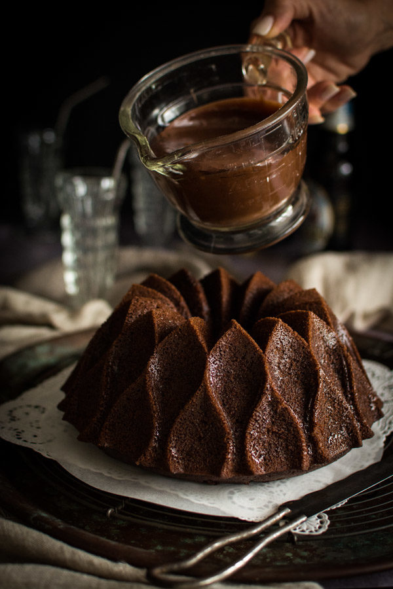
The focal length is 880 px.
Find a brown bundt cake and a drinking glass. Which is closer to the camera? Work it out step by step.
Brown bundt cake: pixel (221, 381), depth: about 56.3 cm
Drinking glass: pixel (90, 231), depth: about 94.7 cm
Compare the depths: 56.3 < 94.7
Closer to the camera: brown bundt cake
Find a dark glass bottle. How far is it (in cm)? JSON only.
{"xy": [338, 173], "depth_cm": 103.2}
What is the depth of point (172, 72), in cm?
64.3
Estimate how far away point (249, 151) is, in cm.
54.0
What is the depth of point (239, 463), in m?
0.55
